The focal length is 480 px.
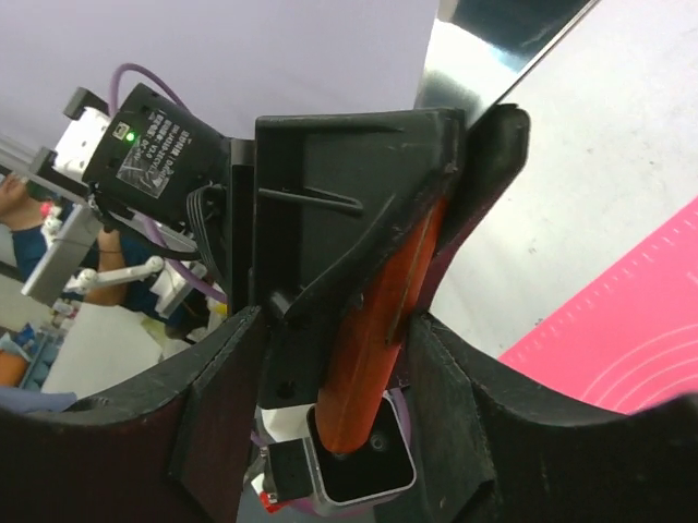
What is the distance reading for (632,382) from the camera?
0.35m

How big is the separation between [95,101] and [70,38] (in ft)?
0.86

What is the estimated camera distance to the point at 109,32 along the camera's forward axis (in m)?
0.61

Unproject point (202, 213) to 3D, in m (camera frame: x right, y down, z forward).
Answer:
(-0.070, -0.023, 0.224)

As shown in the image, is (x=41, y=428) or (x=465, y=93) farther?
(x=465, y=93)

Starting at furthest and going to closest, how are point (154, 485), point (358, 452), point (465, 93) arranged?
point (358, 452), point (465, 93), point (154, 485)

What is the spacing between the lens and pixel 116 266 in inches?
54.55

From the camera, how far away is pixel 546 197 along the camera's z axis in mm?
508

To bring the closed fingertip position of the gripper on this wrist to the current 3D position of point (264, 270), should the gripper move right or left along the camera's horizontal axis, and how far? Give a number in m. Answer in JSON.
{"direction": "left", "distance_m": 0.024}

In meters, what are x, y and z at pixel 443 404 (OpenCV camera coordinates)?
(0.020, 0.030, 0.098)

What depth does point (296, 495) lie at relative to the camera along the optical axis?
0.645 ft

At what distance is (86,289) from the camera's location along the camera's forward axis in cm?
135.2

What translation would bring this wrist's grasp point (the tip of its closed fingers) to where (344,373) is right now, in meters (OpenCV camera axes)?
(0.003, 0.020, 0.012)

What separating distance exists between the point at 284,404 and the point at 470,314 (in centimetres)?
37.7

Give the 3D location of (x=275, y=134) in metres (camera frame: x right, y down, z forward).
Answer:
(-0.024, -0.041, 0.152)

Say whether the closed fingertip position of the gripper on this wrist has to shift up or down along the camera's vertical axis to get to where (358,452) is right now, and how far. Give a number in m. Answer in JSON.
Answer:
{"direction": "down", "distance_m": 0.062}

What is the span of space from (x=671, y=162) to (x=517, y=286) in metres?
0.17

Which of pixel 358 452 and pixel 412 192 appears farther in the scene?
pixel 358 452

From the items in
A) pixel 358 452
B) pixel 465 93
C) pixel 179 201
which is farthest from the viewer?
pixel 179 201

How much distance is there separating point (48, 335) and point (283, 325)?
2803mm

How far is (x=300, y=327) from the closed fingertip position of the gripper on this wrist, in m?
0.01

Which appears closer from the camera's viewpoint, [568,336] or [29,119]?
[568,336]

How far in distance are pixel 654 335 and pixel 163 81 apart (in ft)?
2.13

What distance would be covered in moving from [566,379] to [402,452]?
24.7 cm

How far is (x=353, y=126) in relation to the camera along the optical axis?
12.4cm

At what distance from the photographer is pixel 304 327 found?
0.15 m

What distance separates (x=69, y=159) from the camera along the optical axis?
407 millimetres
